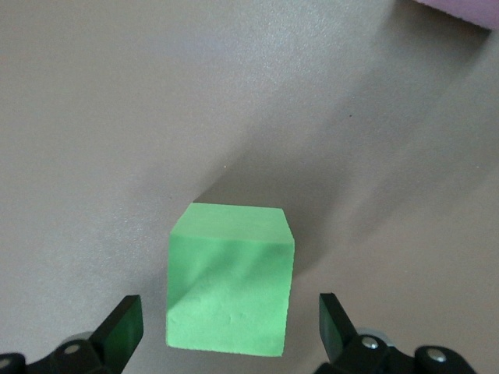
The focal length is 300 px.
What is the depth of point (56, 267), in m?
0.21
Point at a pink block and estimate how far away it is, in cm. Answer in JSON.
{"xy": [479, 13], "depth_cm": 15.7}
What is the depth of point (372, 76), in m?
0.18
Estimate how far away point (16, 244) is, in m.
0.20
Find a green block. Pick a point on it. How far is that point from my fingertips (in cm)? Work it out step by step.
Where the fingertips would meet: at (231, 298), depth: about 16.4 cm
Green block: at (231, 252), depth: about 12.9 cm
Forward = object depth - fingertip depth = 12.9 - 16.4 = -3.5 cm
Right of the fingertips: about 0.2 cm
Down from the fingertips: about -3.2 cm
Straight-line distance = sqrt(forward^2 + right^2 + down^2) = sqrt((-3.5)^2 + 0.2^2 + (-3.2)^2) = 4.7 cm
